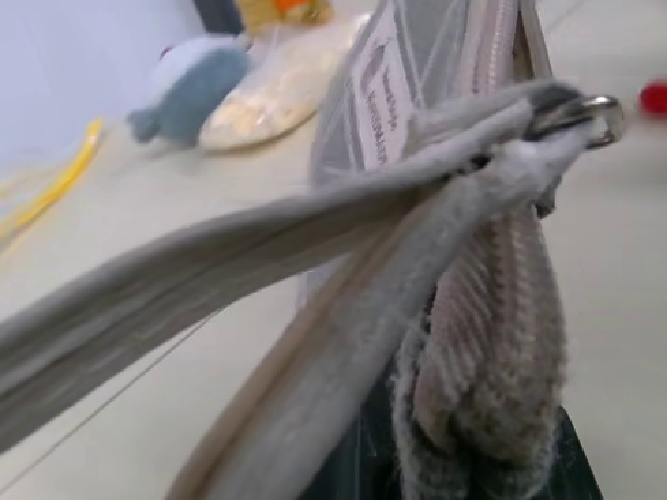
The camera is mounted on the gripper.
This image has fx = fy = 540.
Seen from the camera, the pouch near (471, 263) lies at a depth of 0.06m.
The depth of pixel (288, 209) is 0.07m.
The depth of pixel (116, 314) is 0.07m.
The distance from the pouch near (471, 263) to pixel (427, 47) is 0.06m.
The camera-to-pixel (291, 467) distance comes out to 0.06m.
